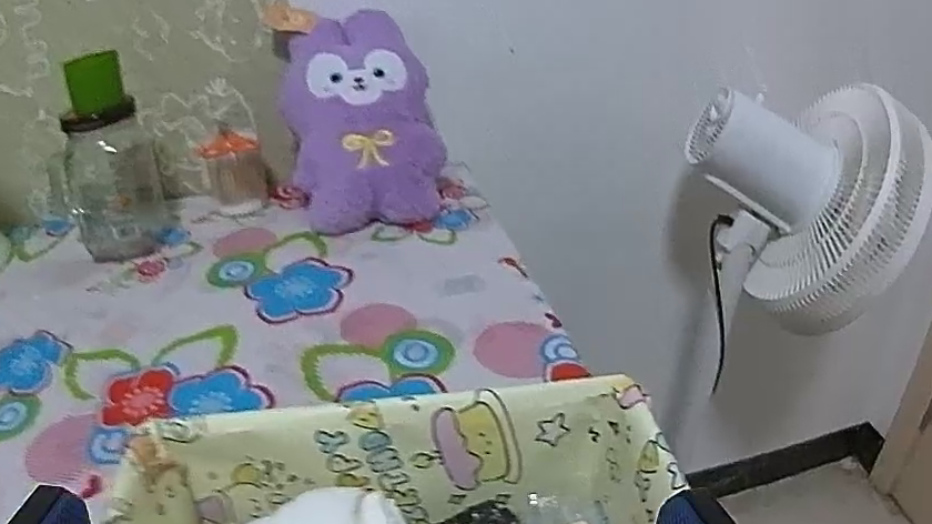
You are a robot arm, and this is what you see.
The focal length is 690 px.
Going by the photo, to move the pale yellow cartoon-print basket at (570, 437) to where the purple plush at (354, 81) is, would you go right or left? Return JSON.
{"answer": "left"}

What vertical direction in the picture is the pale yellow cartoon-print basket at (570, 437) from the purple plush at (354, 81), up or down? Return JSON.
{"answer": "down"}

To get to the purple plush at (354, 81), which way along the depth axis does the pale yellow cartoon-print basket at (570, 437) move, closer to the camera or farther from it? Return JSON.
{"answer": "farther"}

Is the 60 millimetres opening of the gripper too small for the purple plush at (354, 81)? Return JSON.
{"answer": true}

